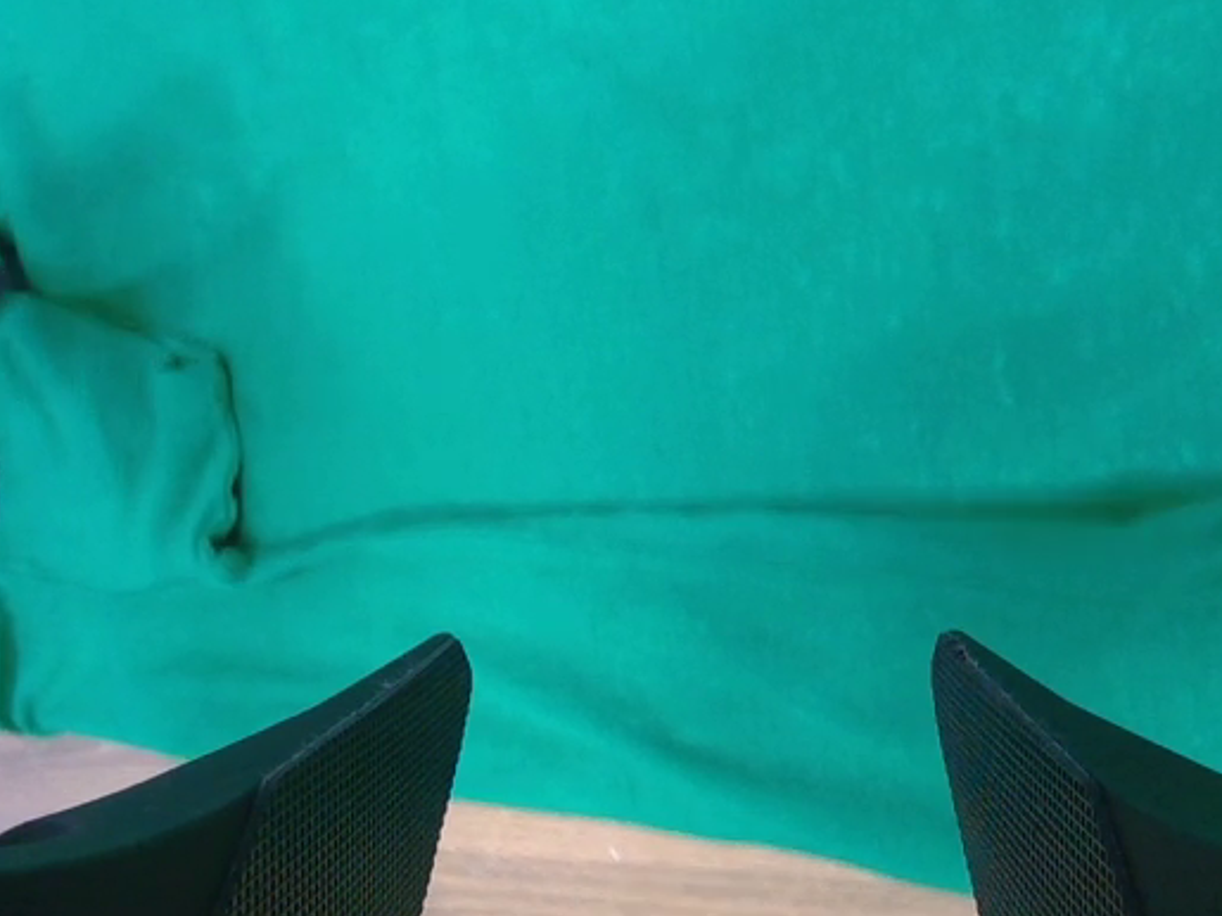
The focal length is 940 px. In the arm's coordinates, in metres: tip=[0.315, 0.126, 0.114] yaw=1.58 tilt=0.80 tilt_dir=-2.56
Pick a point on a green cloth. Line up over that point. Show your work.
Green cloth: pixel (691, 335)
Going straight down, the gripper lands at: (900, 534)
Offset right in the picture ≈ -0.058 m
Offset up in the picture ≈ 0.048 m
Picture right, in the arm's axes = (cos(yaw), sin(yaw)) = (cos(1.58), sin(1.58)) = (-0.009, 1.000)
Picture up, in the arm's axes = (-sin(yaw), cos(yaw)) = (-1.000, -0.009)
Move = offset right × picture right + offset up × picture up = -0.058 × (-0.009, 1.000) + 0.048 × (-1.000, -0.009) = (-0.047, -0.058) m
Goal = tip + move = (0.315, 0.126) + (-0.047, -0.058) = (0.268, 0.068) m
Distance to move = √((-0.047)² + (-0.058)²) = 0.075 m
Lined up already (within 0.02 m)? 0.075 ≥ 0.02, so no
